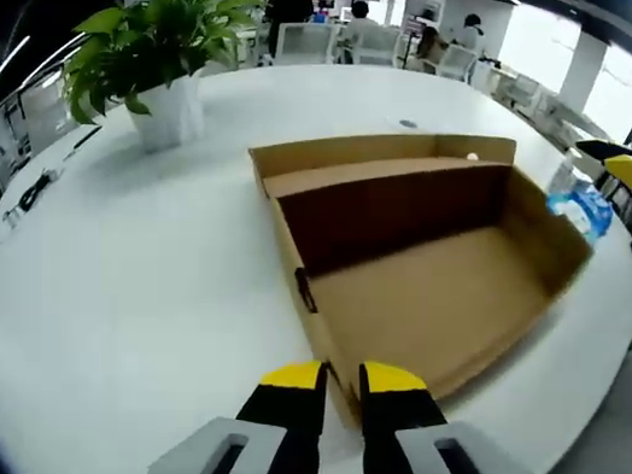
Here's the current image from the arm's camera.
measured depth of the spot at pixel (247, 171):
344 millimetres
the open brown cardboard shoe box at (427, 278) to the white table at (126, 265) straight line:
335 millimetres
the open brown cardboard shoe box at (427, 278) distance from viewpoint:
232 millimetres
